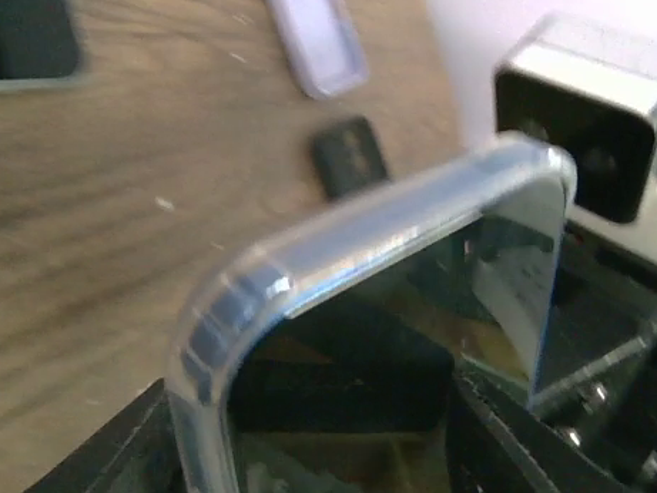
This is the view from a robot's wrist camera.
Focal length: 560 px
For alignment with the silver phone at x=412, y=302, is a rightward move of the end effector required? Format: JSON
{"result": true}

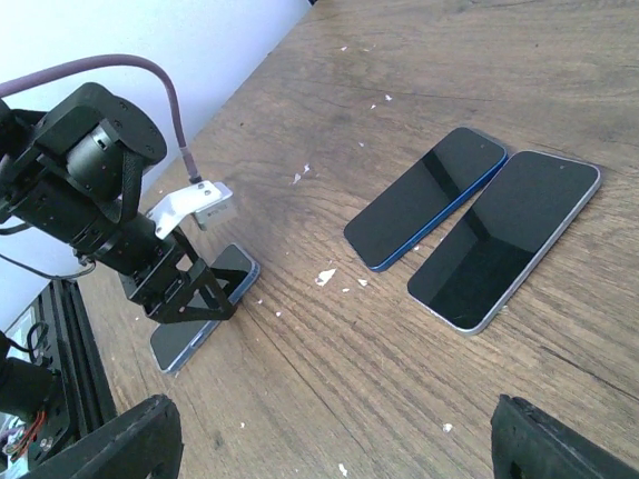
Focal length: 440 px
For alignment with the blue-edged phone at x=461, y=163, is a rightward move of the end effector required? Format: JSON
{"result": true}

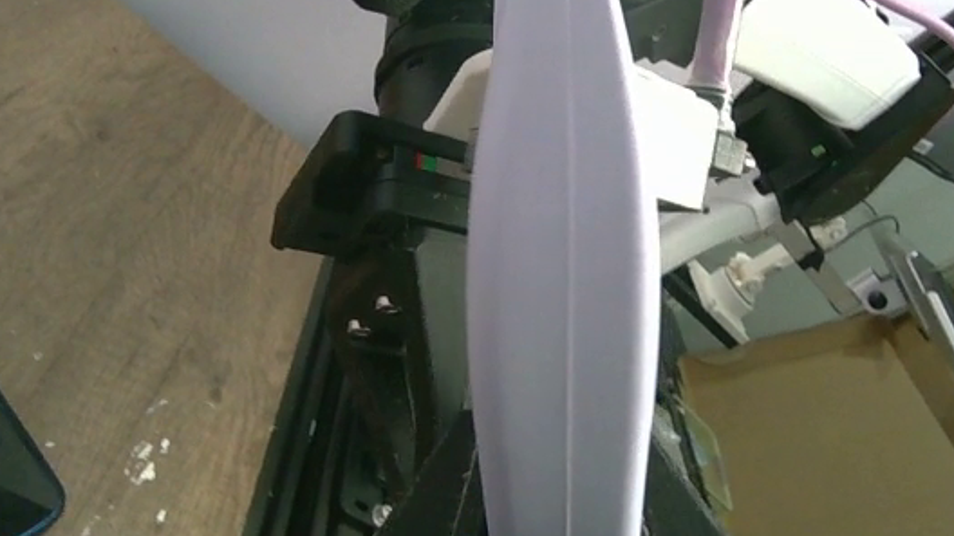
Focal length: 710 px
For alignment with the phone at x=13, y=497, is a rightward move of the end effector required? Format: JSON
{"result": false}

